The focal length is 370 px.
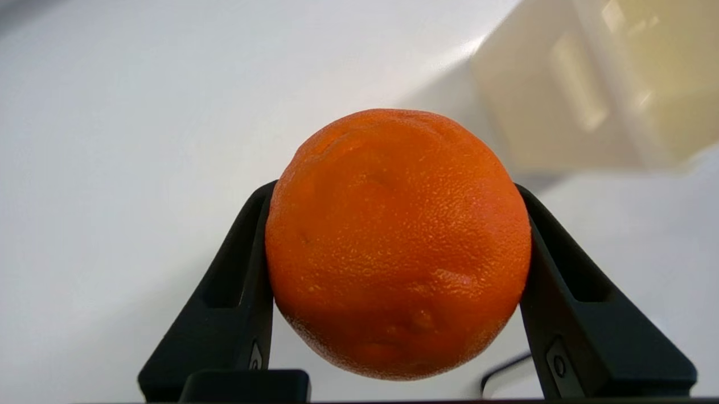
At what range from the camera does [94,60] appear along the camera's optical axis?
9.85 inches

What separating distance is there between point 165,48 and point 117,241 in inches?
5.39

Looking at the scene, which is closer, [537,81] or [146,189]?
[537,81]

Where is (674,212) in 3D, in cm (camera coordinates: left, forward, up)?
(-23.5, 26.7, -0.8)

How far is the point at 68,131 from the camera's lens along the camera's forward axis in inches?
9.88

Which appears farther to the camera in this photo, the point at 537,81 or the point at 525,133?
the point at 525,133

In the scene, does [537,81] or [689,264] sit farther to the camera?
[689,264]

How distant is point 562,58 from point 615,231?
17.1cm

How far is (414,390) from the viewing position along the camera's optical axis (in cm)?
26.5

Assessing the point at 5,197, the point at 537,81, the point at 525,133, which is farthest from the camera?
the point at 5,197

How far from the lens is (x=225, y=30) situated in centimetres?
25.3

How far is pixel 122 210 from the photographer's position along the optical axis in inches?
10.00

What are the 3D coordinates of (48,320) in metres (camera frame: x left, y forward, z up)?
(0.216, 0.255, -0.082)

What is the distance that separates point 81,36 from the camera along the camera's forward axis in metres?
0.249

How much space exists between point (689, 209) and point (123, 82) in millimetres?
416

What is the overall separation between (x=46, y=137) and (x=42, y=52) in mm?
56

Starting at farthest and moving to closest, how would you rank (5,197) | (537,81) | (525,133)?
(5,197) > (525,133) > (537,81)

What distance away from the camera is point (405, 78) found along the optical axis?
258mm

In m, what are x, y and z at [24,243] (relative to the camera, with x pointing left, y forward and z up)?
(0.229, 0.252, -0.029)

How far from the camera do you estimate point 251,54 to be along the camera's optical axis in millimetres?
254

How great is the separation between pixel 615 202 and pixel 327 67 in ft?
0.759

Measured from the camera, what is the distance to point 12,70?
0.248 m

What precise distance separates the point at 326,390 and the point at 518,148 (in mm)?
215
